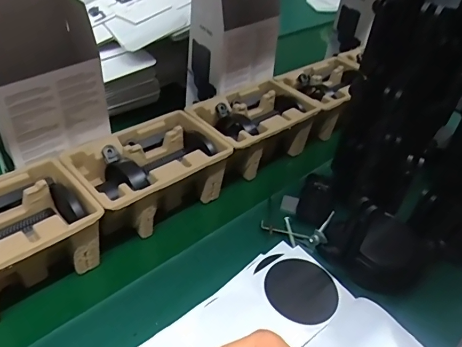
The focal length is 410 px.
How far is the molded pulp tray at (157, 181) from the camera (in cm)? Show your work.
Edges: (100, 222), (233, 148)
True size ≈ 24.1 cm
Size in pixels = √((233 - 100)² + (222 - 148)²) = 152 px
Distance = focal length · true size / size in pixels = 410 · 24.1 / 152 = 65.0 cm
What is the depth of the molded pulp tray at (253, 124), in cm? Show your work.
Edges: (229, 160), (320, 110)
True size ≈ 19.6 cm
Size in pixels = √((320 - 229)² + (160 - 110)²) = 104 px
Distance = focal length · true size / size in pixels = 410 · 19.6 / 104 = 77.3 cm
